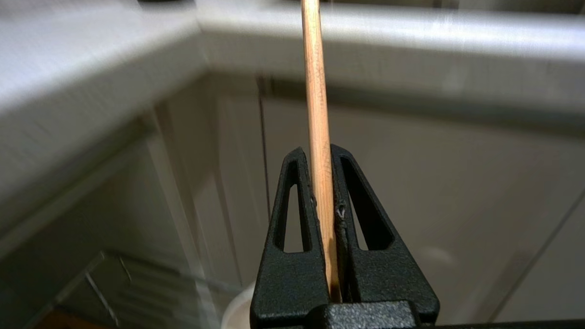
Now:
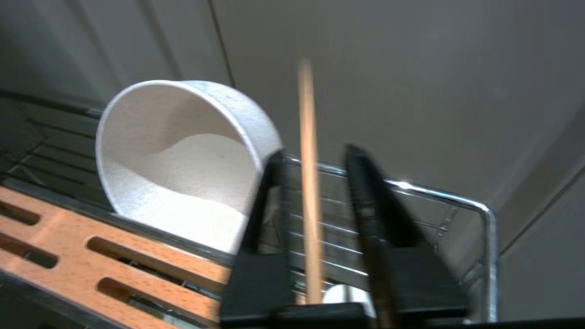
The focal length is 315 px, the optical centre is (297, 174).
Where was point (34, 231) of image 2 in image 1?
out of view
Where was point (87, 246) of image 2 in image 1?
out of view
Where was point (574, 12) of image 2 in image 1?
[467, 226]
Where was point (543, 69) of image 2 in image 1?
[459, 247]
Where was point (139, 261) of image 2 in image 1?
out of view
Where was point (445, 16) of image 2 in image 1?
[404, 218]
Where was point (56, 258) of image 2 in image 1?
out of view
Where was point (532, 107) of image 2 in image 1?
[457, 264]
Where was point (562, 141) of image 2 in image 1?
[477, 283]
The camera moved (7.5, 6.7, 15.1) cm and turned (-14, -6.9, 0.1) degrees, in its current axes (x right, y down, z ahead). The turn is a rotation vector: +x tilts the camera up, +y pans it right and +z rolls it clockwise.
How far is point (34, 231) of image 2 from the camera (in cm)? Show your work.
Same point in image 1: out of view, so can't triangulate
Depth ~ 18.9 cm
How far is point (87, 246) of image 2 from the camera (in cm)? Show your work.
Same point in image 1: out of view, so can't triangulate
Depth ~ 17.8 cm
